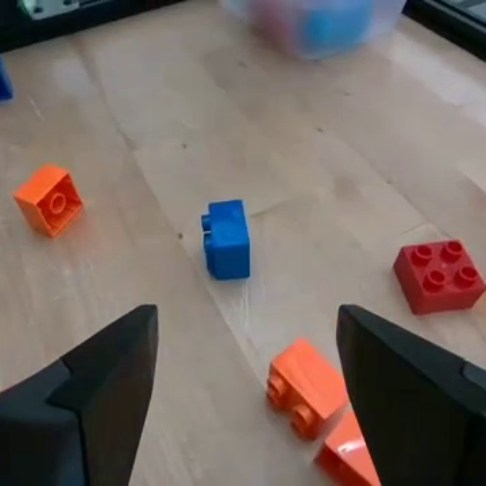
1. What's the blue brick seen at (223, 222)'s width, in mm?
24mm or so.
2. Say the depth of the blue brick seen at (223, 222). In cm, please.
Close to 23.6cm.
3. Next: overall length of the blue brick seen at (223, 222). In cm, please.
I'd guess 4.4cm.
